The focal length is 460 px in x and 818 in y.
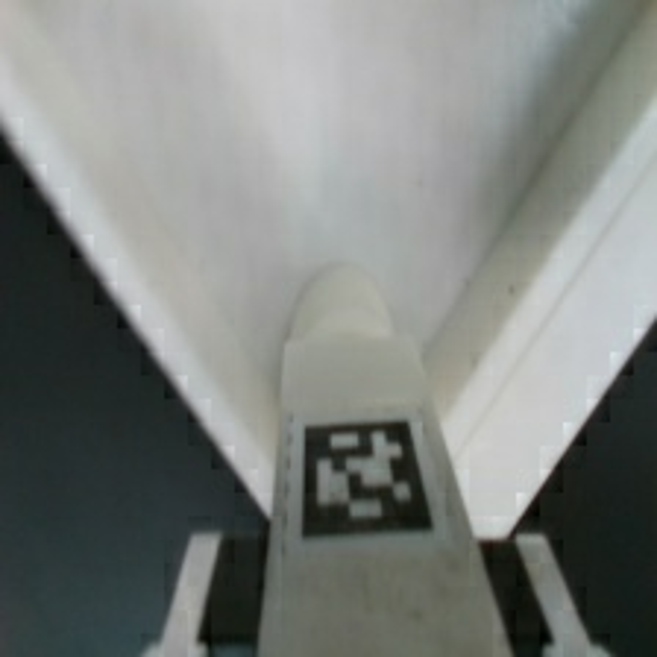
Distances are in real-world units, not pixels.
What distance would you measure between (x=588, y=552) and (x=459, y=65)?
0.106 m

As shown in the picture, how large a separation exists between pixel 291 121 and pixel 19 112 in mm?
64

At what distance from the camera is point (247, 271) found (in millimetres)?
137

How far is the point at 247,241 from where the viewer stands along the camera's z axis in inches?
5.35

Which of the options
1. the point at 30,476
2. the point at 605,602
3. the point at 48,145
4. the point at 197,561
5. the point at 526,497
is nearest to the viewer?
the point at 197,561

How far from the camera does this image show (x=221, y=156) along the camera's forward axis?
0.431ft

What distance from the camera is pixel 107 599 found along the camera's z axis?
155 mm

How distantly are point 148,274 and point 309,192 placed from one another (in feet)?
0.150

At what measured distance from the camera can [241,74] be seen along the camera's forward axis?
5.03 inches

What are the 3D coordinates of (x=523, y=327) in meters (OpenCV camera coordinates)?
(0.048, 0.001, 0.117)

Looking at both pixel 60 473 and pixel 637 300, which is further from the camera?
pixel 60 473

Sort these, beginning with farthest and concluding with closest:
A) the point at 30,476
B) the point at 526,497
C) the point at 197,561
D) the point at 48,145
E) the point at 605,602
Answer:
the point at 605,602
the point at 30,476
the point at 526,497
the point at 48,145
the point at 197,561

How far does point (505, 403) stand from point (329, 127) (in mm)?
64

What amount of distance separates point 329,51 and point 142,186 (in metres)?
0.057

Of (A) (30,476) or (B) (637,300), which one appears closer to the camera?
(B) (637,300)

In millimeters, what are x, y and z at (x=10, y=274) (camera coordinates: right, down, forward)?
(-93, -8, 134)

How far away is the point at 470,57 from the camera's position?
0.427ft

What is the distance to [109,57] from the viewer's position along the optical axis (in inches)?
4.92

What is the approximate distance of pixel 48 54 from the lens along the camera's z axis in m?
0.124

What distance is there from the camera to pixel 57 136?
0.358 feet

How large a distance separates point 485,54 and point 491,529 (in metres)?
0.074

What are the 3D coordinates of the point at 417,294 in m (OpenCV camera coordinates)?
(0.026, -0.005, 0.141)

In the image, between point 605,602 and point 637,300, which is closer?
point 637,300
